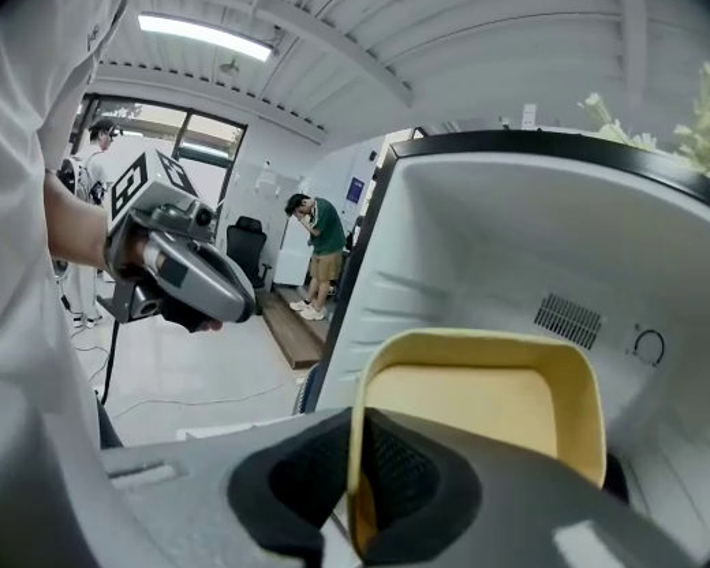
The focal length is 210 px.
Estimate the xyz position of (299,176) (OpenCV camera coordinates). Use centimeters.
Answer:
(-94.2, -183.9, 331.8)

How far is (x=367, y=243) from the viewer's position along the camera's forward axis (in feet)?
0.654

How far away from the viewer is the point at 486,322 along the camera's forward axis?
27.9 cm

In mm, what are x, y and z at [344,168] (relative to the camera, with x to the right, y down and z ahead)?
(-205, -2225, 3756)

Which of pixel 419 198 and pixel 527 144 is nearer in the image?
pixel 527 144

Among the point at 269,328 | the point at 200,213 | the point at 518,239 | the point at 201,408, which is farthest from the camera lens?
the point at 269,328

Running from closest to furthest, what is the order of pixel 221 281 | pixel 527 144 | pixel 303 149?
pixel 527 144, pixel 221 281, pixel 303 149

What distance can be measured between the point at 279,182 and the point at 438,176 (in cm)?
328.6

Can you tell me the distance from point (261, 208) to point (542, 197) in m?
3.265

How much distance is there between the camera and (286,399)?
4.475 ft

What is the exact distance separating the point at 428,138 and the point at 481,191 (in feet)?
0.217

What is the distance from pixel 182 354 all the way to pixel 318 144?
146.56 inches

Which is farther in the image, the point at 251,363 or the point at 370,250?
the point at 251,363

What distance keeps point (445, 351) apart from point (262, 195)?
3.296 metres

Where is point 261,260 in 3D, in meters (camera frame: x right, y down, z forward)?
(-1.415, -0.377, 3.002)

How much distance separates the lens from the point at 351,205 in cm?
414.3

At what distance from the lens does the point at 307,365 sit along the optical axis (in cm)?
176.8

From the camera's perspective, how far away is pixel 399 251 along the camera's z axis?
215 millimetres

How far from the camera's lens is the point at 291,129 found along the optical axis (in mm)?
2978

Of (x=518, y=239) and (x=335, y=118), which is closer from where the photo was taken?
(x=518, y=239)

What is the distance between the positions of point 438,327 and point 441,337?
0.240 m

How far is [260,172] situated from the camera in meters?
2.682

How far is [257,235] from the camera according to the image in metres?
2.611
